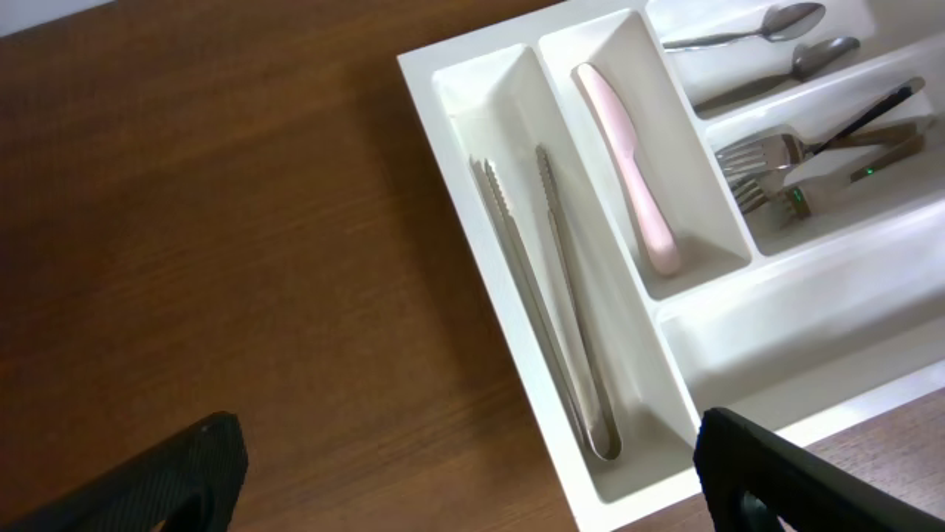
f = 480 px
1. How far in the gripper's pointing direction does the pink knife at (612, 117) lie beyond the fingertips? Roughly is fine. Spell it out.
Thirty-one centimetres.
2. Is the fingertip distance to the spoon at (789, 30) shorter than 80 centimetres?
Yes.
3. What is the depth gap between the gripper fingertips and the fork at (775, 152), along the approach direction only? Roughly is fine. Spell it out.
Twenty-nine centimetres.
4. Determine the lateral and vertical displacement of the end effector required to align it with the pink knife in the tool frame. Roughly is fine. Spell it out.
Right eleven centimetres, then up one centimetre.
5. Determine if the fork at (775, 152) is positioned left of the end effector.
No.
